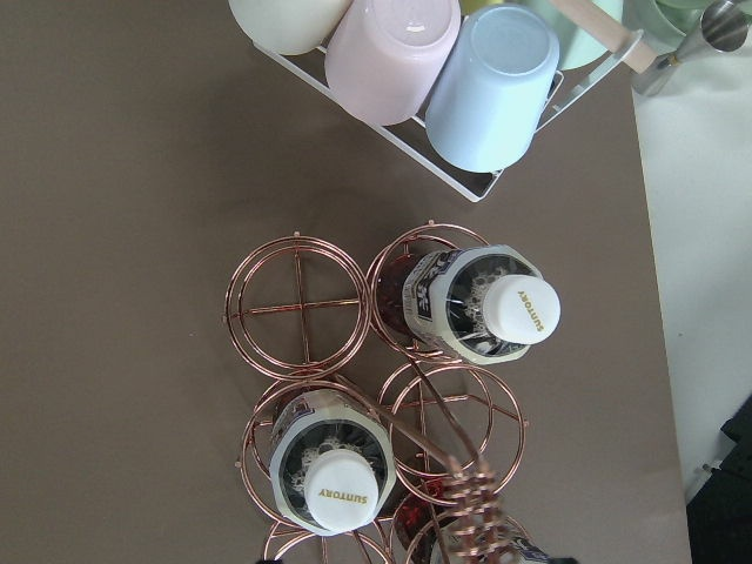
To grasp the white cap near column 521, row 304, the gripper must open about 3.3 centimetres.
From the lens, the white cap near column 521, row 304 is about 23.7 centimetres away.
